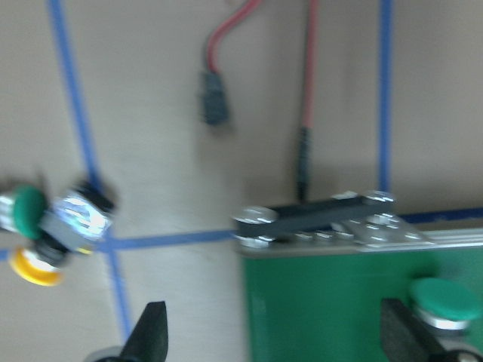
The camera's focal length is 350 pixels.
Sideways adjustment for the green cap at <445, 298>? (Unit: cm)
Answer:
right by 12.4 cm
Along the tool's pointing axis, how far past the tip is the green cap at <445, 298>? (Unit: cm)
Answer:
7.4 cm
